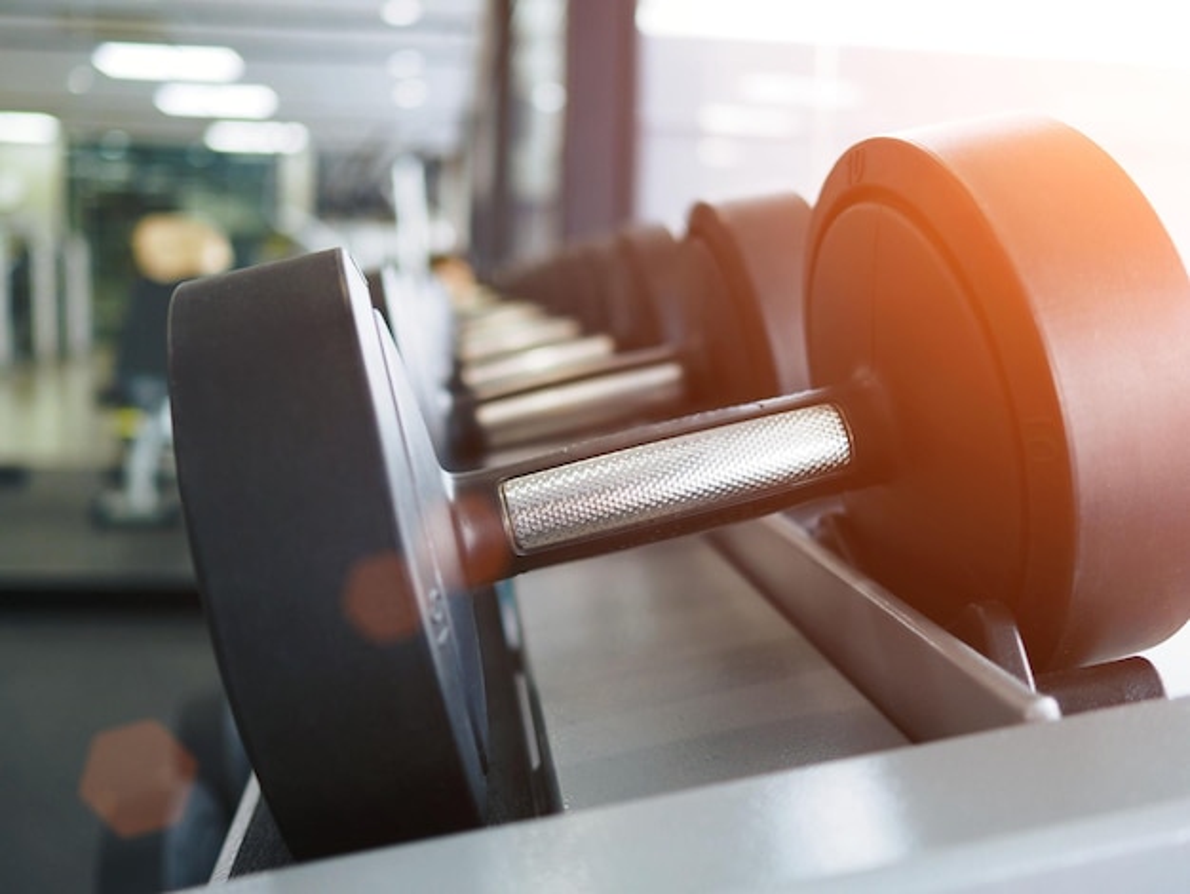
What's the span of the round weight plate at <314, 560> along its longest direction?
15.1 cm
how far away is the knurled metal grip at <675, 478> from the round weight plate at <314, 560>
12.3 cm
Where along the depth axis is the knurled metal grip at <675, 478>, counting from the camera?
53.5 cm
